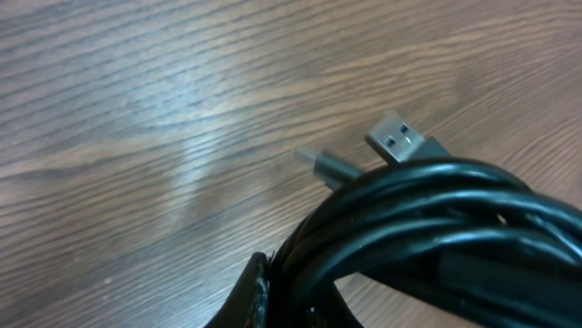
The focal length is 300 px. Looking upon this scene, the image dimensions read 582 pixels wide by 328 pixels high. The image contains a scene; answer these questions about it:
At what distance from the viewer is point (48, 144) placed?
0.17m

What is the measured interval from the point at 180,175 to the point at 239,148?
1.79 inches

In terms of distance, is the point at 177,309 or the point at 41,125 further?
the point at 177,309

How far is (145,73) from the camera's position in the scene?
0.627 ft

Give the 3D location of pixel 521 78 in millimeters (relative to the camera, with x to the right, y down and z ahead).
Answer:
(297, -111, 378)

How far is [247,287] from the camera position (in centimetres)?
6.9

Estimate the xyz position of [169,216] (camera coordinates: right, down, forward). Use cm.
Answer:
(-8.3, 3.5, 19.9)

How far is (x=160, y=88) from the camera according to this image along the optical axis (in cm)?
19.5

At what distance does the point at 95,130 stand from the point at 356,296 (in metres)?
0.25

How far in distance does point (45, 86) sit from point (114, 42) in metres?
0.05

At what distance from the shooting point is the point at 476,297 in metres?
0.07

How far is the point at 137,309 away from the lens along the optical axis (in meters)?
0.19

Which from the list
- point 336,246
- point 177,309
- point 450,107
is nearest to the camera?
point 336,246

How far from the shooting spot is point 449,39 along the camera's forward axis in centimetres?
31.7

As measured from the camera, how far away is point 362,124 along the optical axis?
268 millimetres

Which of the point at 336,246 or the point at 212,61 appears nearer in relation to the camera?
the point at 336,246

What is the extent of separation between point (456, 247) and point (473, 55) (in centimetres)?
33.9

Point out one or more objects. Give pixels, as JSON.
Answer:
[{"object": "flat plug", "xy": [395, 138]}, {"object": "narrower plug", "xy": [320, 164]}]
